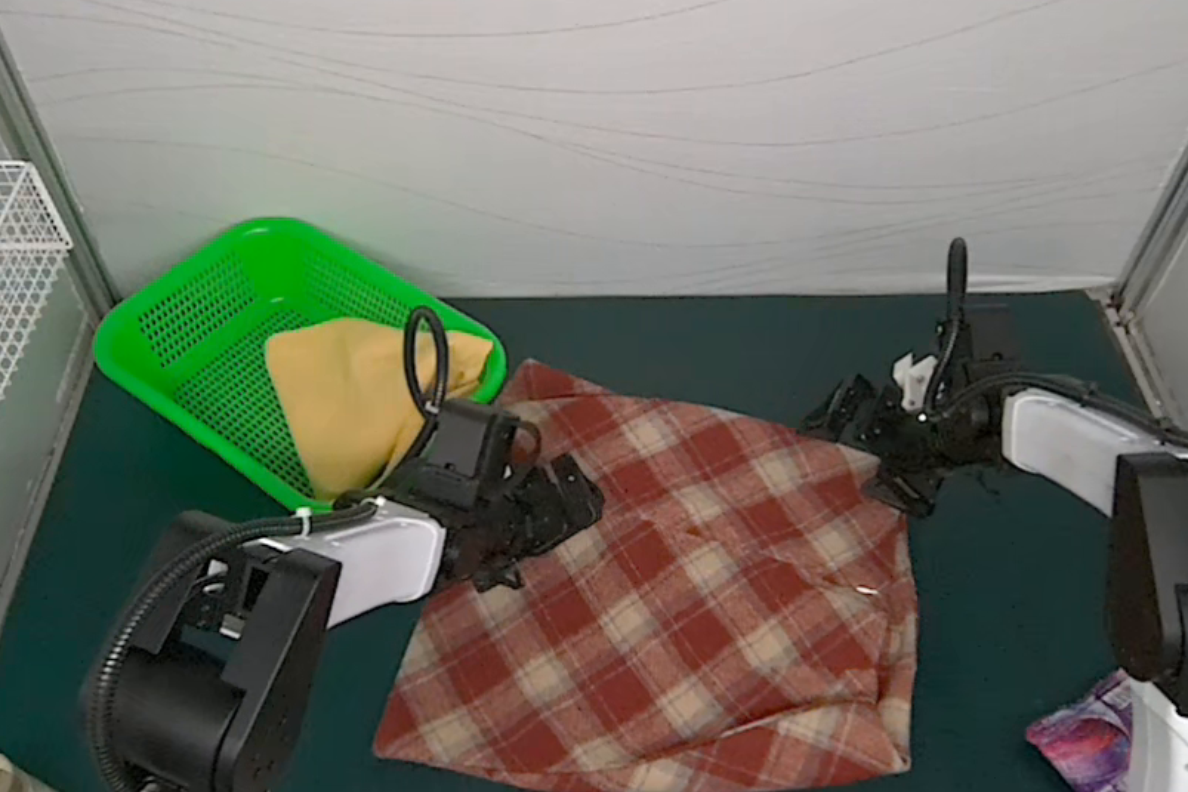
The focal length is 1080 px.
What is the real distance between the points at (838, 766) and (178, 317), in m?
0.79
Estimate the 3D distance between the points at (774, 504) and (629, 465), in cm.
14.5
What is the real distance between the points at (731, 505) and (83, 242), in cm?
75.4
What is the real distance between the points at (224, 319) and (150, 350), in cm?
9.2
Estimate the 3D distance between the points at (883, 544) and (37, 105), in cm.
92.7
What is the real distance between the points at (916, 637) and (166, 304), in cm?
81.3
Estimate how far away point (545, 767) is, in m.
0.88
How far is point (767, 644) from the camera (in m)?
0.96
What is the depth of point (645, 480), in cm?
106.4
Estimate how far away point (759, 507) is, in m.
1.05
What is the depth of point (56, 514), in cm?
106.5
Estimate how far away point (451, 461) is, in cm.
80.8
